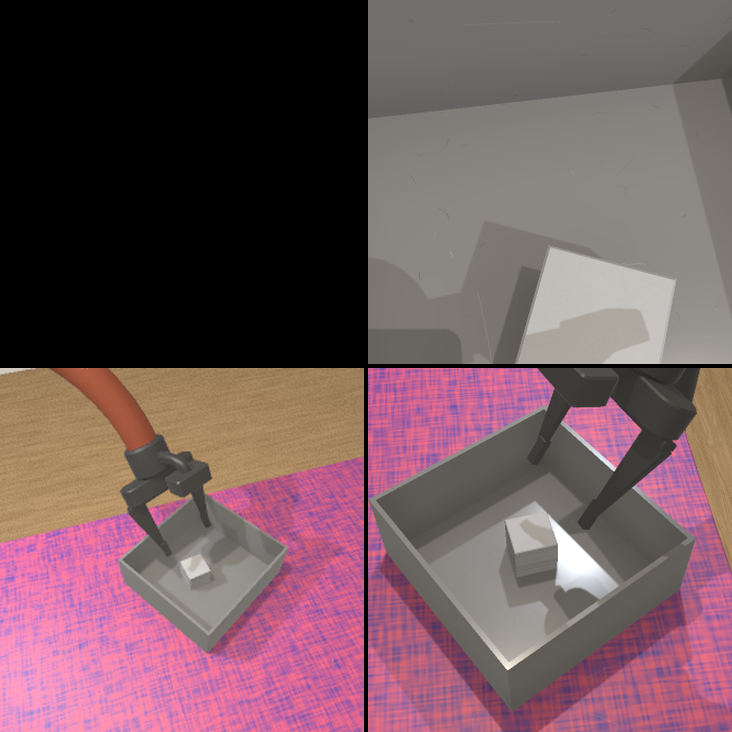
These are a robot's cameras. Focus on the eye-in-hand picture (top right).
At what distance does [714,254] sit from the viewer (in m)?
0.199

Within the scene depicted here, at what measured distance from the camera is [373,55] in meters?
0.185

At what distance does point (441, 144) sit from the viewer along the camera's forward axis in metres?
0.216

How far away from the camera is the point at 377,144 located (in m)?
0.216

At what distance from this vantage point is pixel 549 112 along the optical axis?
222 mm

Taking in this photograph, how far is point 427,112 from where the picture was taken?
22.2 centimetres

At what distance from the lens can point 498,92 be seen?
216 millimetres

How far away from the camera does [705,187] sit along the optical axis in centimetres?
20.9
